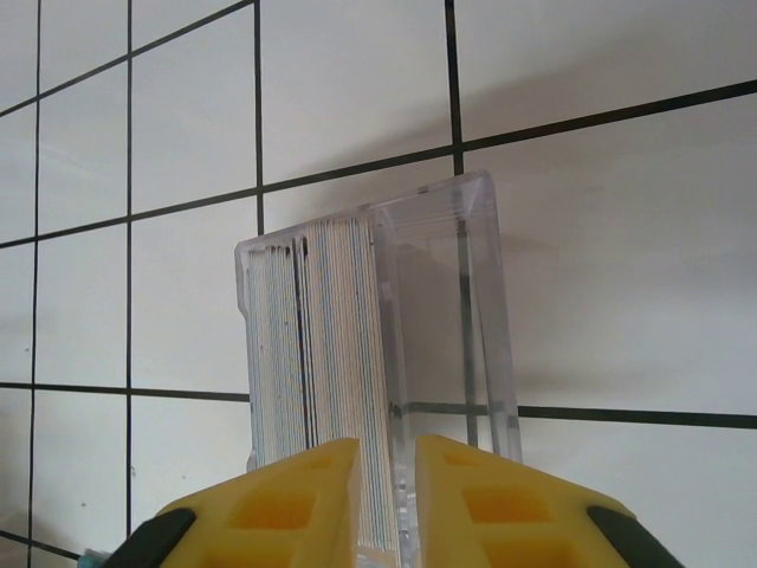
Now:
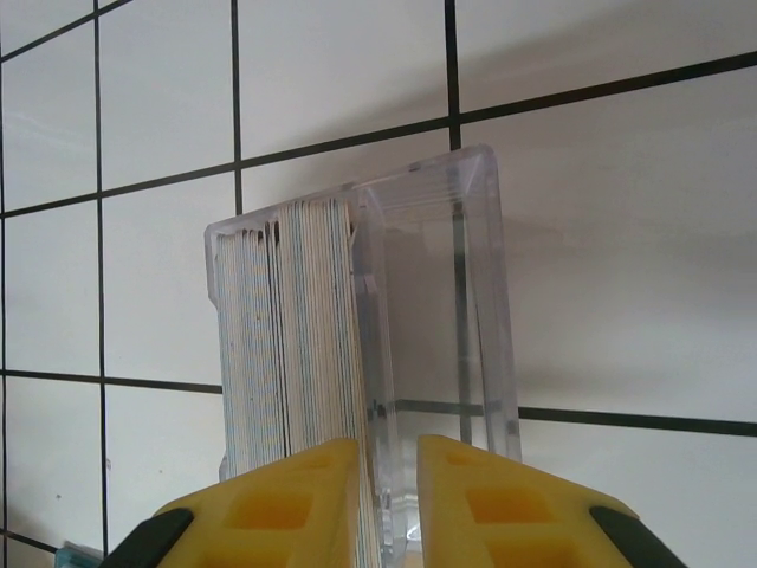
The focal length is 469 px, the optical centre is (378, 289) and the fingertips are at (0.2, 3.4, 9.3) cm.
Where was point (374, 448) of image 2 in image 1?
[392, 447]
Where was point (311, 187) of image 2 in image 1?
[329, 209]
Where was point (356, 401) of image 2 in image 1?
[377, 403]
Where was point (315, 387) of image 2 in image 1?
[339, 391]
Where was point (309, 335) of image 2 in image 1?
[334, 341]
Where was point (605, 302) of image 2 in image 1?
[597, 310]
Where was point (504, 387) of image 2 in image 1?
[506, 389]
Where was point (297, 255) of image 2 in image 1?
[324, 267]
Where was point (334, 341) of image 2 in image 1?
[357, 347]
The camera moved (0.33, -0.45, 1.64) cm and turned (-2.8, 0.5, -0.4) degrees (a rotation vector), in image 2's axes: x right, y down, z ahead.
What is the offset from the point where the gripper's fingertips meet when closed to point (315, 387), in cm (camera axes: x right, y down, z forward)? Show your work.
Same point in image 1: (339, 391)
Lens distortion: small
With the camera's turn undone = (339, 391) rotated by (2.8, -0.5, 0.4) degrees = (335, 367)
Disparity in x = 335 - 315 = 20 px
Pixels from centre = 335 - 378 = -43 px
Depth = (focal length · move right - pixels from centre · move ahead) / disparity = (469 · 0.33 - (-43) · 1.64) / 20 = (154.77 - (-70.52)) / 20 = 225.29 / 20 = 11.3 cm
Right of the camera = (x - centre x) · depth / focal length = (315 - 378) · 11.3 / 469 = -1.5 cm
Down from the camera = (y - centre y) · depth / focal length = (387 - 289) · 11.3 / 469 = 2.4 cm
From the fingertips = (right, down, depth) - fingertips = (-1.5, 2.4, 11.3) - (0.2, 3.4, 9.3) = (-1.7, -1.0, 2.0) cm
If I closed now, would that point be between the fingertips? no
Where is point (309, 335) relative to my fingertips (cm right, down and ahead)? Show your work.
Same point in image 1: (334, 341)
Lens distortion: small
With the camera's turn undone = (334, 341) rotated by (2.8, -0.5, 0.4) degrees = (330, 318)
Disparity in x = 330 - 309 = 21 px
Pixels from centre = 330 - 378 = -48 px
Depth = (focal length · move right - pixels from centre · move ahead) / disparity = (469 · 0.33 - (-48) · 1.64) / 21 = (154.77 - (-78.72)) / 21 = 233.49 / 21 = 11.1 cm
Right of the camera = (x - centre x) · depth / focal length = (309 - 378) · 11.1 / 469 = -1.6 cm
Down from the camera = (y - centre y) · depth / focal length = (335 - 289) · 11.1 / 469 = 1.1 cm
From the fingertips = (right, down, depth) - fingertips = (-1.6, 1.1, 11.1) - (0.2, 3.4, 9.3) = (-1.8, -2.3, 1.8) cm
If I closed now, would that point be between the fingertips? no
